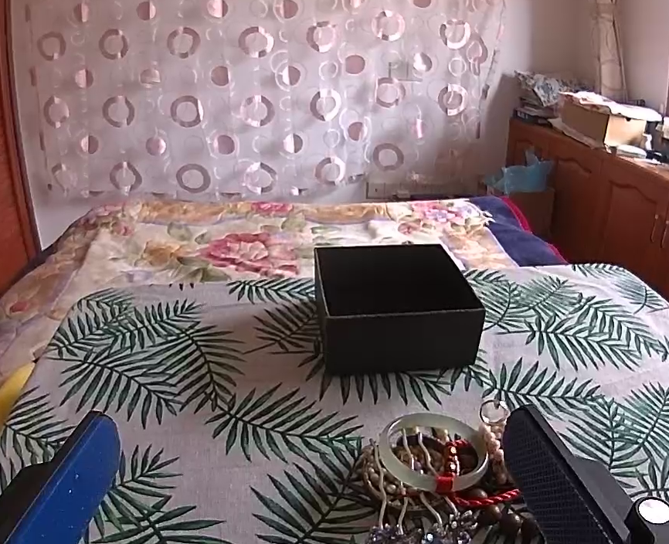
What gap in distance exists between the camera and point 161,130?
2.019 metres

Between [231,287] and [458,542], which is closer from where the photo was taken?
[458,542]

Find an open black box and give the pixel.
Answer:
(399,306)

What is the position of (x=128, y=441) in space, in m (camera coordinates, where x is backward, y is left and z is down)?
(-0.299, 0.145, 0.120)

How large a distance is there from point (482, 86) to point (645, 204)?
3.468 ft

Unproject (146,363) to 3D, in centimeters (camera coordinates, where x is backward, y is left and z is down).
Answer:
(-37.9, 16.0, 7.8)

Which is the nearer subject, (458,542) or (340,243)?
(458,542)

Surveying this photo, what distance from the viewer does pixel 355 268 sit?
0.460m

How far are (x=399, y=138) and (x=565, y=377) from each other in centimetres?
198.7

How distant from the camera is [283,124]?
2.115 metres

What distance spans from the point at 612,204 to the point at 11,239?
2.023 m

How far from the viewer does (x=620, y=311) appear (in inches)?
18.11

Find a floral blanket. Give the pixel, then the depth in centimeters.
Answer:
[251, 236], 136.7 centimeters

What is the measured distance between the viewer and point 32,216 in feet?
4.046

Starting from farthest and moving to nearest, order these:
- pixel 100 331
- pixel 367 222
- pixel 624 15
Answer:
pixel 624 15 → pixel 367 222 → pixel 100 331

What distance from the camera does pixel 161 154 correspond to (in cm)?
206.6

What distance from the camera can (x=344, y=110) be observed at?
6.983 feet

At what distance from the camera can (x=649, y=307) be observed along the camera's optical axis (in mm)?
465

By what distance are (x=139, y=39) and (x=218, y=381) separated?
6.540 ft
